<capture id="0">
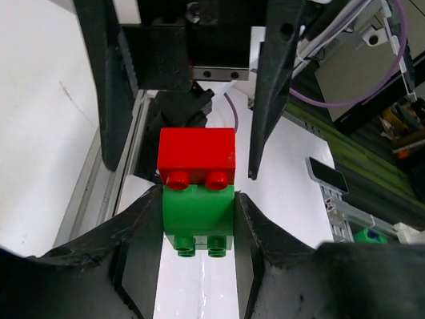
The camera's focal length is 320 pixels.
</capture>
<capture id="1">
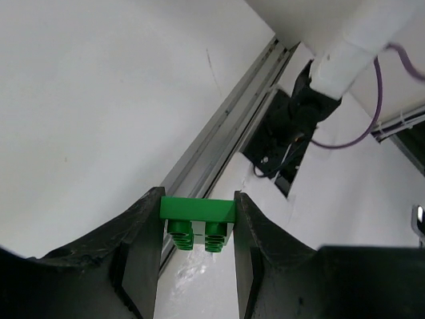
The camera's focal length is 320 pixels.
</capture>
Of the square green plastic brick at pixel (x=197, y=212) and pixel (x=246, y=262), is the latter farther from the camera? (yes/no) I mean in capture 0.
no
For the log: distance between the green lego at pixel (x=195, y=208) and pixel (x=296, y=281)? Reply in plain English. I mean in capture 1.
They're about 8.7 cm apart.
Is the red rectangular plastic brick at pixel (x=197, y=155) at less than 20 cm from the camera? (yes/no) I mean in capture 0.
yes
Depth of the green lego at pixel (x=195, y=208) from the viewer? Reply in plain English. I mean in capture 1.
Depth: 13.1 cm.
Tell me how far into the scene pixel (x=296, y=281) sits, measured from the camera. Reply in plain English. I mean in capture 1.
Looks like 4.6 cm.
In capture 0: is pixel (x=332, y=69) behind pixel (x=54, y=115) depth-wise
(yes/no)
yes
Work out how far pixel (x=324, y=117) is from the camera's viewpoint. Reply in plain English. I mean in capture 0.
Around 361.1 cm.
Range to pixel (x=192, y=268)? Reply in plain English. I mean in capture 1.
41.0 cm, roughly.
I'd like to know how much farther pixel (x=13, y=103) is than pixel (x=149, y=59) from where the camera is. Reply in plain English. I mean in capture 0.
Pixel (x=13, y=103) is farther by 25.5 cm.
